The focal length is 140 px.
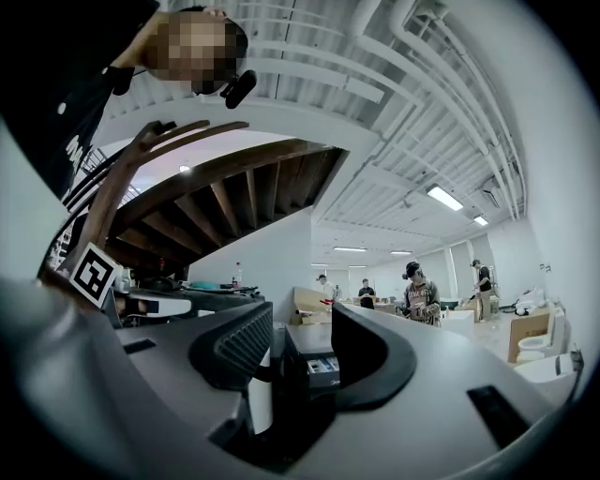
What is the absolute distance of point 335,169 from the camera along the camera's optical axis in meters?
1.605

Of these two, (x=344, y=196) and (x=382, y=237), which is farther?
(x=382, y=237)

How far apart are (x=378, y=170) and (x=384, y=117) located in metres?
0.840

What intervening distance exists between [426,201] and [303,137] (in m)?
2.265

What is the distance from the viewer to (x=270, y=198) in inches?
62.13

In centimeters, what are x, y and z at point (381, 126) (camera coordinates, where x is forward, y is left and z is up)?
(96.5, -70.3, 96.7)

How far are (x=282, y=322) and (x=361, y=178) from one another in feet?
6.691

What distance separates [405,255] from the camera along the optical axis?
180.37 inches

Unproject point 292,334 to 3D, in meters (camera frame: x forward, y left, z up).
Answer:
(0.771, 0.054, -0.616)

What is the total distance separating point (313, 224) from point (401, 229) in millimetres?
2762

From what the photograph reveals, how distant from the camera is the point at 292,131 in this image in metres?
1.058

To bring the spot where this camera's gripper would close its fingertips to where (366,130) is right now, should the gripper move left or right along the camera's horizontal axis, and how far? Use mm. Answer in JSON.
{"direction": "right", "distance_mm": 568}

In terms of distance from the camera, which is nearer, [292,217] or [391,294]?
[292,217]

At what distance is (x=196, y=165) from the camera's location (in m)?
0.800

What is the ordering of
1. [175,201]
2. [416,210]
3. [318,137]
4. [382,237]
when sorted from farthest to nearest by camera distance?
[382,237]
[416,210]
[318,137]
[175,201]

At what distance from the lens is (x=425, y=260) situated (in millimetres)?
4332

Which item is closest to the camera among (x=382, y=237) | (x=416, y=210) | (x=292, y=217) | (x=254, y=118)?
(x=254, y=118)

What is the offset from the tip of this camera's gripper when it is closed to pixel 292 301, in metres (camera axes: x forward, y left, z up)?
(1.818, 0.132, -0.905)

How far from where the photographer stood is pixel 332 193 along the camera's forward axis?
190.6cm

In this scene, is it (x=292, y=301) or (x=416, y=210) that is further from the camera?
(x=416, y=210)

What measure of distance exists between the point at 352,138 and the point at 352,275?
5749 millimetres

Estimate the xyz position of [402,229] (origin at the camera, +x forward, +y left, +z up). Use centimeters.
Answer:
(360.5, -294.7, 17.6)

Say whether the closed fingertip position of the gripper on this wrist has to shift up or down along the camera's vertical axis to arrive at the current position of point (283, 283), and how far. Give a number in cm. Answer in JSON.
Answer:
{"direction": "down", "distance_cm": 64.6}

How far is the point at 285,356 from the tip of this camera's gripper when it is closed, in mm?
1126

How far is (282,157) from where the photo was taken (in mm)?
1015

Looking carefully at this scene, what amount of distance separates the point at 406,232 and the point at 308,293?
370.4 centimetres

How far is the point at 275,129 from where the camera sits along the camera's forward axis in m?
1.034
